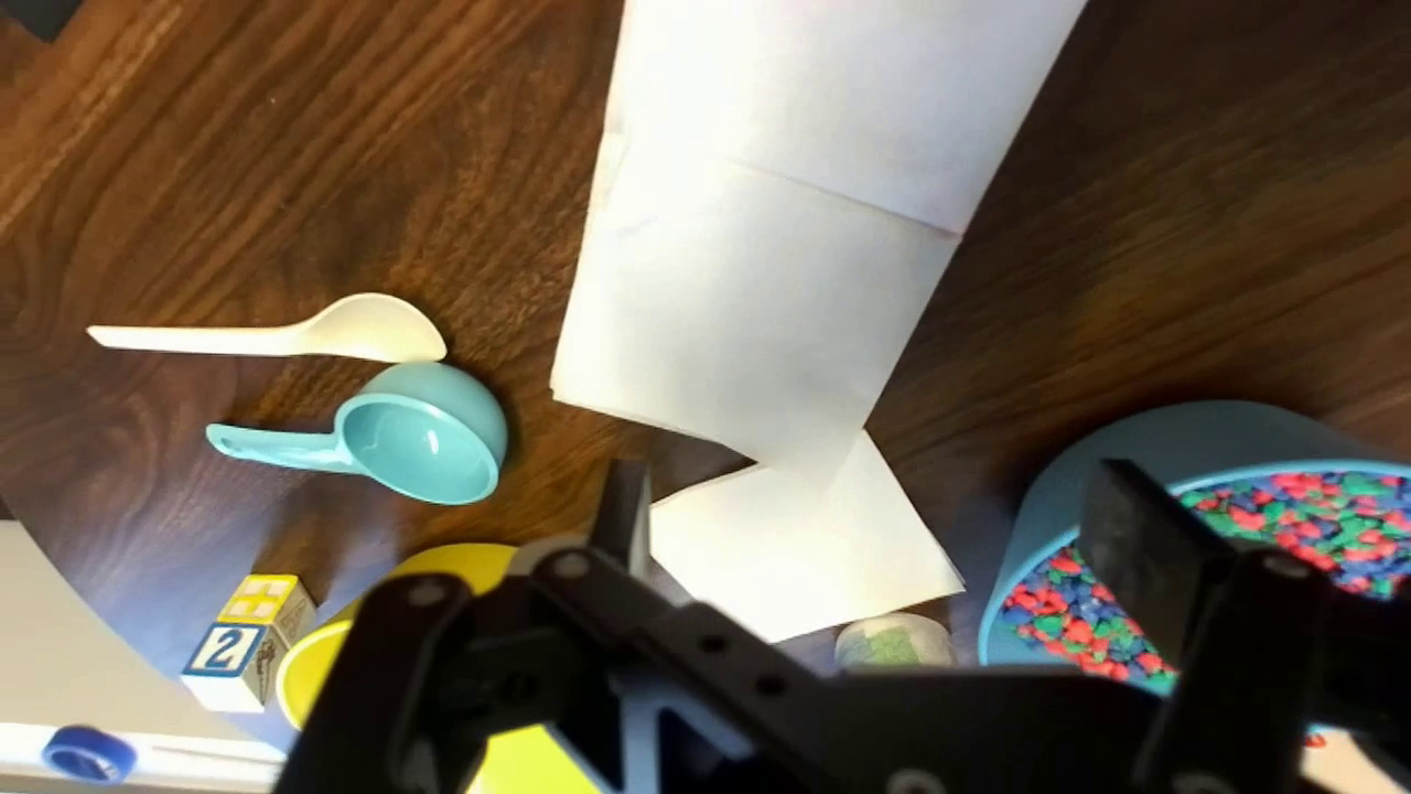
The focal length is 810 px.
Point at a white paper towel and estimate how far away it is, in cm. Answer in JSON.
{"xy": [806, 558], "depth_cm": 38.3}
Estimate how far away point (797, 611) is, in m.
0.411
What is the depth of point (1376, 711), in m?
0.112
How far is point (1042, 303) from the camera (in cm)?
28.3
